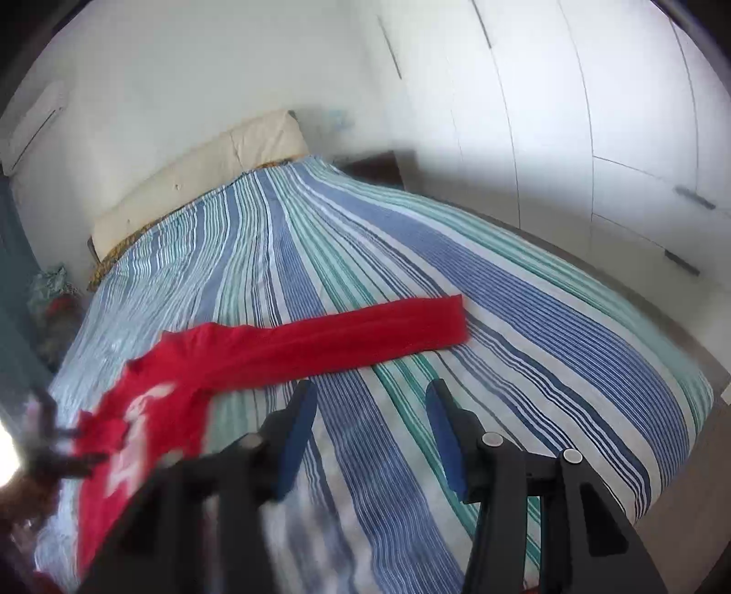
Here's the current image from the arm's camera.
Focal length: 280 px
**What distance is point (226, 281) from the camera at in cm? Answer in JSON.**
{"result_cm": 59.6}

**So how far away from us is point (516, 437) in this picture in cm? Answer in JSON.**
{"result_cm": 16.8}

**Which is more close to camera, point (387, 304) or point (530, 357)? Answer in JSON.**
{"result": "point (530, 357)"}

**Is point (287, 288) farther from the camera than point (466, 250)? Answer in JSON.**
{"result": true}

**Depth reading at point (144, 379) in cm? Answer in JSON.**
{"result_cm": 39.2}

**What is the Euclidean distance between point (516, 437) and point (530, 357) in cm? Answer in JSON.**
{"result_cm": 7.8}

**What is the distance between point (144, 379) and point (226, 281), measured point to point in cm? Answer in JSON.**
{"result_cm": 29.6}

